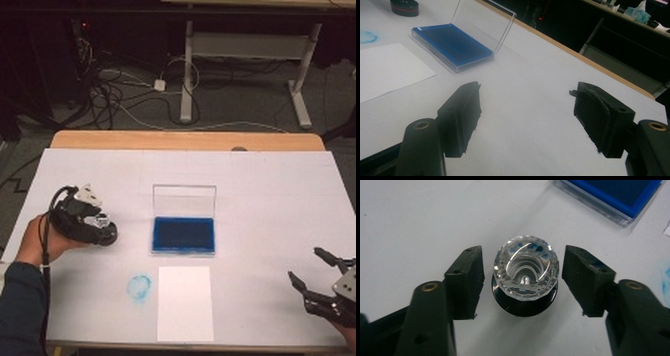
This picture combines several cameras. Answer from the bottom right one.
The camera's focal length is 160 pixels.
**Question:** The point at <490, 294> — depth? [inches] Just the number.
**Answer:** 5.8

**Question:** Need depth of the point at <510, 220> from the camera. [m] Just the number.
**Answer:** 0.166

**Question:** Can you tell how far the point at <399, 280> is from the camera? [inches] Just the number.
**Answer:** 6.2

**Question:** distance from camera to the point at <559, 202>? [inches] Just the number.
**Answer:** 6.6

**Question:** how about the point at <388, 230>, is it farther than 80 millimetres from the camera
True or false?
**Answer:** true

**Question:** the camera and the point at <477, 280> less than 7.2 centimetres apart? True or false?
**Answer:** false

